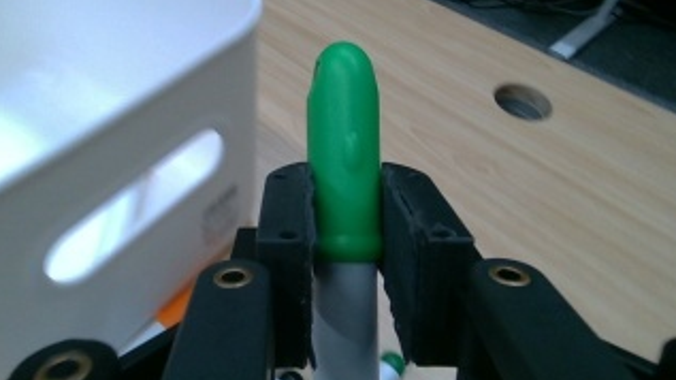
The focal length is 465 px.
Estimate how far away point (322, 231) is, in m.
0.097
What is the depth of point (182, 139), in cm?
17.6
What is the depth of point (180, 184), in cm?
30.7
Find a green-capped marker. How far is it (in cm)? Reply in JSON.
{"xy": [344, 163], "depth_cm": 9.8}
